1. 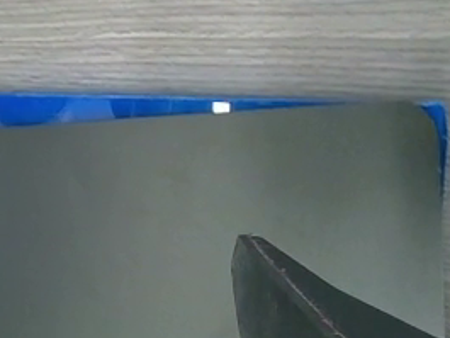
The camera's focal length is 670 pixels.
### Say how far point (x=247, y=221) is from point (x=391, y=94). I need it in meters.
0.071 m

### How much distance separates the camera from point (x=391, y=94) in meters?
0.254 m

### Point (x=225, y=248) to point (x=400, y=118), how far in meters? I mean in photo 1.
0.084 m

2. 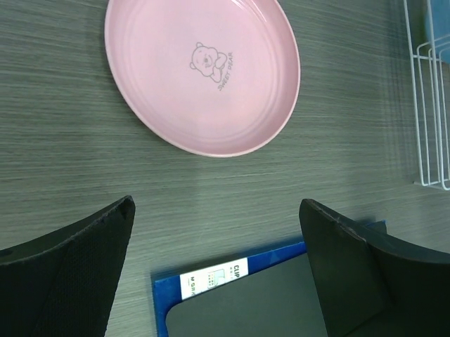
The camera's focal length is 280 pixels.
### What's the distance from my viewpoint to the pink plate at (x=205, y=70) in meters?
0.278 m

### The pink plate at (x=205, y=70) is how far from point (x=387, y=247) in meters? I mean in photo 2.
0.242 m

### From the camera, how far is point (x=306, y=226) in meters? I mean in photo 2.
0.140 m

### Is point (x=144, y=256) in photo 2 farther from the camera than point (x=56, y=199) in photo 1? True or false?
False

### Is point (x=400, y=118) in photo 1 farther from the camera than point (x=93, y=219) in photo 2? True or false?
True

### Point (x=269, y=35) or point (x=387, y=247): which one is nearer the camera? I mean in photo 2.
Point (x=387, y=247)

